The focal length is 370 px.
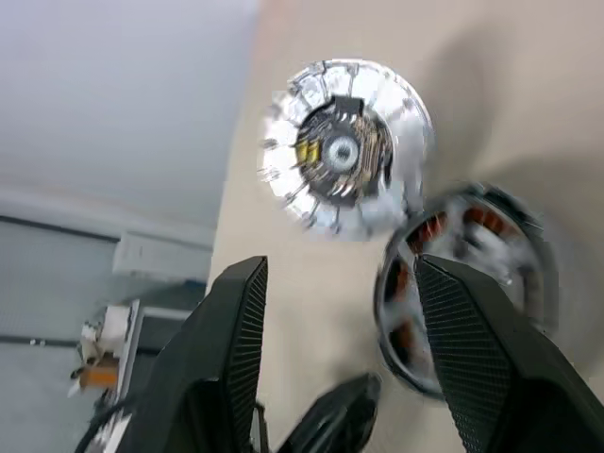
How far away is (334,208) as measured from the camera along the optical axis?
183 millimetres

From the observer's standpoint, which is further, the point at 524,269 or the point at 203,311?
the point at 524,269

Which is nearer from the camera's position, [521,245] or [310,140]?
[521,245]

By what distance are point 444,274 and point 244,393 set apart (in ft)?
0.17

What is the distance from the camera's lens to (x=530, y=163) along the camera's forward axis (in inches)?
6.22

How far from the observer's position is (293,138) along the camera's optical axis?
183 mm

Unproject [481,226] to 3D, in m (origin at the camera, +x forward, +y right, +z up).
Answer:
(0.138, 0.069, 0.001)

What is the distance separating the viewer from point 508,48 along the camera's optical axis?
0.588 ft

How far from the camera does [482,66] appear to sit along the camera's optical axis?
0.626 feet

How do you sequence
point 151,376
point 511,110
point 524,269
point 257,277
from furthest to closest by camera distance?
point 511,110 → point 524,269 → point 257,277 → point 151,376

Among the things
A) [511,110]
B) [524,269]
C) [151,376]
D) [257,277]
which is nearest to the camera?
[151,376]

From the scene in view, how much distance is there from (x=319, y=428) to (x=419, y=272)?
0.371ft

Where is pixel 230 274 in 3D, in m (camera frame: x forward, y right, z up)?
(0.085, -0.016, -0.010)

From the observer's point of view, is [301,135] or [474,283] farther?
[301,135]

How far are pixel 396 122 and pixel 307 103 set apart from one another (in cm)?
4.3

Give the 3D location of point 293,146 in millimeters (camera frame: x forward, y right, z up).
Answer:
(184, -3, 42)

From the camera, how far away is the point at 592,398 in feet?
0.19

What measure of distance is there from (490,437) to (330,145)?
0.14 meters

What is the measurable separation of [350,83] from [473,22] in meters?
0.10

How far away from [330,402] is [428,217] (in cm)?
10.2

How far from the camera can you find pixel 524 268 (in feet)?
0.41

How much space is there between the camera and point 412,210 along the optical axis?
171mm

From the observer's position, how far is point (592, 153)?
0.14 m
